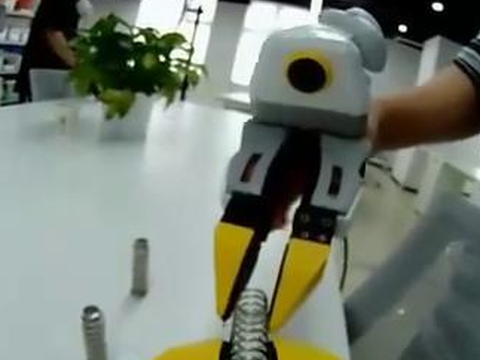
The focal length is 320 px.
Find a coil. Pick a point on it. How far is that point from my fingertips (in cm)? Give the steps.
Where the fingertips would meet: pixel (262, 341), depth ≈ 11.6 cm
Coil: pixel (251, 326), depth ≈ 12.9 cm
Forward = object depth − fingertip depth = 12.9 − 11.6 = 1.3 cm
Right of the fingertips ≈ -0.4 cm
Down from the fingertips ≈ -0.1 cm
Total distance = √(forward² + right² + down²) = √(1.3² + (-0.4)² + (-0.1)²) = 1.4 cm
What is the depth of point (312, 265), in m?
0.146
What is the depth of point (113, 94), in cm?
67.7
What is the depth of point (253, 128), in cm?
20.9
